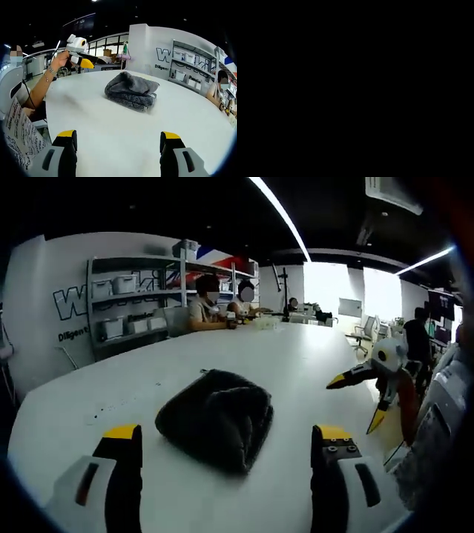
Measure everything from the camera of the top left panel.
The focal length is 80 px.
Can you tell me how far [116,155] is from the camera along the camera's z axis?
114 mm

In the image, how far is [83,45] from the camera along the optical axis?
0.248 meters

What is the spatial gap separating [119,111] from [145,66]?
8.983 feet

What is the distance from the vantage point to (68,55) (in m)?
0.230

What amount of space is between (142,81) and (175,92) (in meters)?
0.437

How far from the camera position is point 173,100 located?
1.182ft

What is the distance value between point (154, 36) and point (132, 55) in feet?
4.002

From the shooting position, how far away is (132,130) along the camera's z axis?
178 mm

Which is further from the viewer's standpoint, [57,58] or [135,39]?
[135,39]

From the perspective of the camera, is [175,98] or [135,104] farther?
[175,98]

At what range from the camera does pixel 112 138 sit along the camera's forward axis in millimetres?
151

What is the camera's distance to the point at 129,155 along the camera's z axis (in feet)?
0.380

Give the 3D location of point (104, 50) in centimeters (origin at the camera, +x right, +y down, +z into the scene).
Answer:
(-57.4, -179.9, 273.2)

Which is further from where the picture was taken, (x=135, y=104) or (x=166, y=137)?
(x=135, y=104)

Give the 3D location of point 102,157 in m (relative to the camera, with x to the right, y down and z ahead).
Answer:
(-0.030, 0.116, 0.107)

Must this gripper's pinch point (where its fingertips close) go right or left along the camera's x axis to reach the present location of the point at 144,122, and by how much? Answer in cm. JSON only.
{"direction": "right", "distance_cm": 6.2}

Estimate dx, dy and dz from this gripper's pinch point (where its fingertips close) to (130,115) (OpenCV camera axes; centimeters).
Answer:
(2.6, 0.8, 10.7)

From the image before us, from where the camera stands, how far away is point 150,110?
26.7 centimetres

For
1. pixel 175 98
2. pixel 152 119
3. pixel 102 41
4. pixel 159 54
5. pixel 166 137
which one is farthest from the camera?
pixel 102 41

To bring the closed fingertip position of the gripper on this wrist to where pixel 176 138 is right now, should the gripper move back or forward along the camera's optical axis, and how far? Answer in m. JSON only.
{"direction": "back", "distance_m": 0.061}

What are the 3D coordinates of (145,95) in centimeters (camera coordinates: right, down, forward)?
(10.2, 0.4, 28.3)

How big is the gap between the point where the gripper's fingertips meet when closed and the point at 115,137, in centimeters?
5.3

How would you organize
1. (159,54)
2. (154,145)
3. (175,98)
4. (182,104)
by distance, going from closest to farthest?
(154,145), (182,104), (175,98), (159,54)

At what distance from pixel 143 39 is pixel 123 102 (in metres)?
2.890

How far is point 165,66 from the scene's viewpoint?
220.4 cm

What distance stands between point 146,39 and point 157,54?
66.9 cm

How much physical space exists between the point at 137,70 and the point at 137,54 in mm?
608
